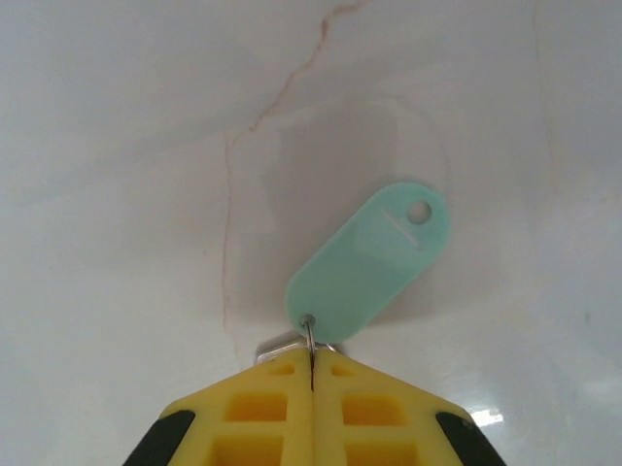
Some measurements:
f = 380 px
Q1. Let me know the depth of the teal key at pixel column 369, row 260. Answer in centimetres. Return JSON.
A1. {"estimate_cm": 9.8}

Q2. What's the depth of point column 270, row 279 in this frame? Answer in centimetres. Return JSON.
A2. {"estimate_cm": 10.0}

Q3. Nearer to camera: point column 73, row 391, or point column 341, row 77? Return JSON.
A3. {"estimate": "point column 341, row 77"}

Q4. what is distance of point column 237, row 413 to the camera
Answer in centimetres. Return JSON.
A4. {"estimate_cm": 7.1}

